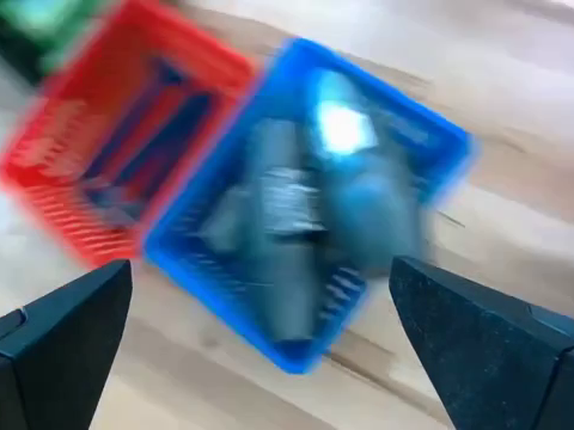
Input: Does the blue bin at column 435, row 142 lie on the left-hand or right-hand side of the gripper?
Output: right
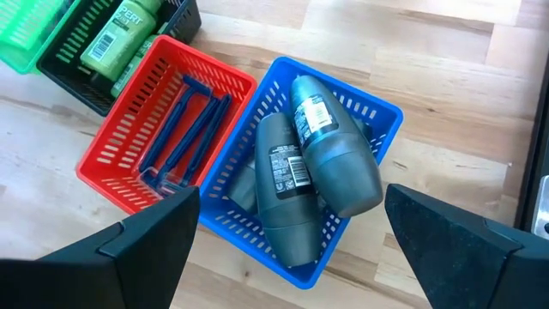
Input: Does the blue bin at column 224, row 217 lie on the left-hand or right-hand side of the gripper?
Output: left
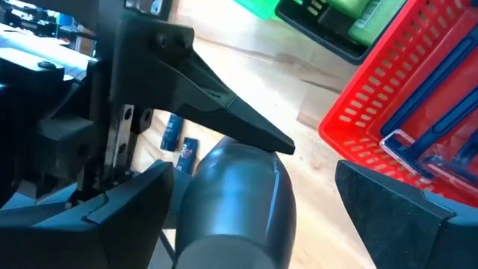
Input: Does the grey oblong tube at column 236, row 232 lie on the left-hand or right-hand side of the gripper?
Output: left
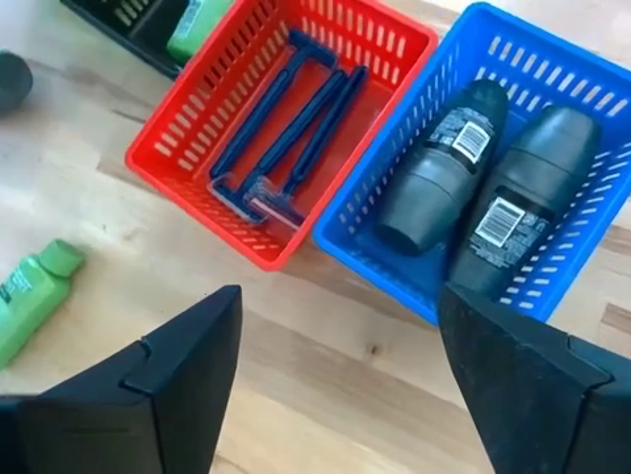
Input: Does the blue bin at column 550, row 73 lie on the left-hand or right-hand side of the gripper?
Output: right
